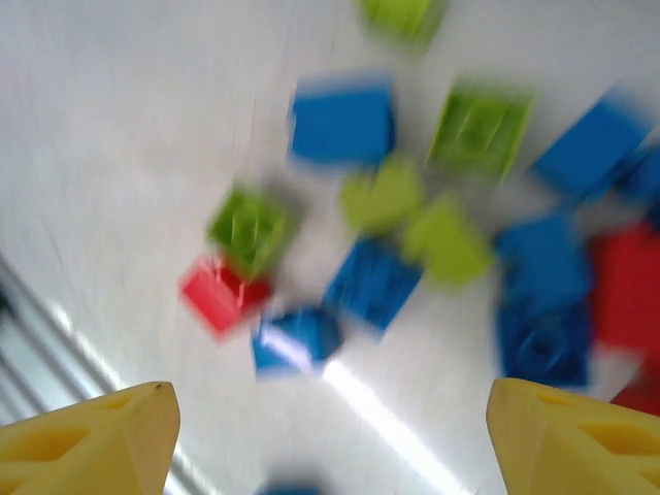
the blue square brick at (579,165) sideways distance from gripper:
Right 3.4in
the green brick at (251,229) horizontal offset from tool tip:
Left 1.4in
